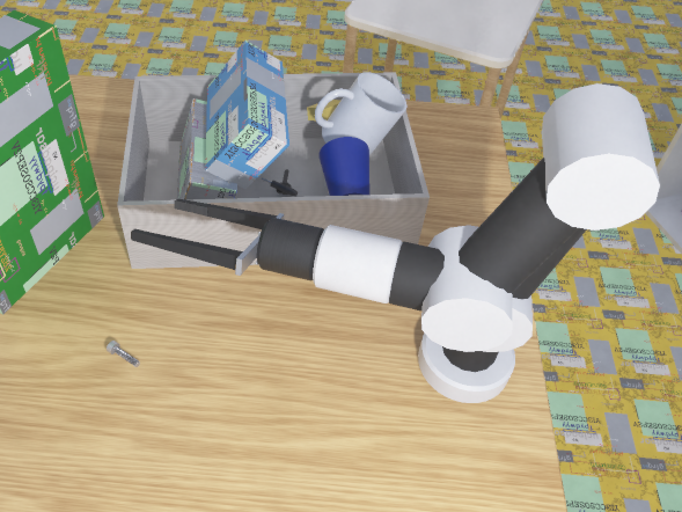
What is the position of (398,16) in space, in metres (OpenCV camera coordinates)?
(0.146, -0.606, 1.787)

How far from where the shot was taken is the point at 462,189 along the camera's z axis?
1064 millimetres

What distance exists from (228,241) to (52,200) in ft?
0.735

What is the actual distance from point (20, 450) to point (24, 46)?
0.431 meters

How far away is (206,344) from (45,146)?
0.302m

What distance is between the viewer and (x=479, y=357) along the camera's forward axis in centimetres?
79.3

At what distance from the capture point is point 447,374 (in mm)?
811

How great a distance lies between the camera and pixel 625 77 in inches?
98.15

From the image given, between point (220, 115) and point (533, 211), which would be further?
point (220, 115)

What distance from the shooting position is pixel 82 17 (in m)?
2.504

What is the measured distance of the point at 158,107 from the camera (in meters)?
1.029

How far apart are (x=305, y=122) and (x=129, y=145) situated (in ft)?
0.970

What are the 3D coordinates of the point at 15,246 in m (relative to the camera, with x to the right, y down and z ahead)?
(-0.392, -0.012, 0.823)

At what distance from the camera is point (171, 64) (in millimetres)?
2358

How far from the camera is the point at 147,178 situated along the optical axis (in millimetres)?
1023
